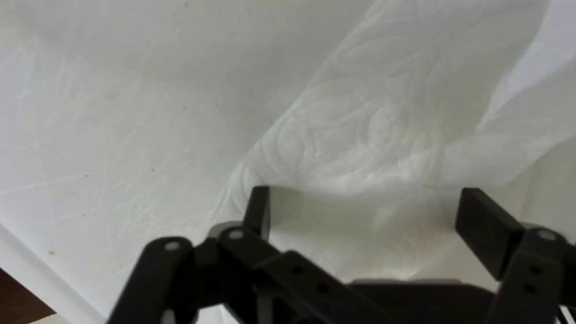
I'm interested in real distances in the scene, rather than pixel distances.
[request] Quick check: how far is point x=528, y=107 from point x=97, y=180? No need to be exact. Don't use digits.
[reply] eighteen centimetres
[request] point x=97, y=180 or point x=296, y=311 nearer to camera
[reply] point x=296, y=311
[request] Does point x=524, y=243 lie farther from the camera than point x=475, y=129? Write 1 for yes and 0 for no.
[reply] 0
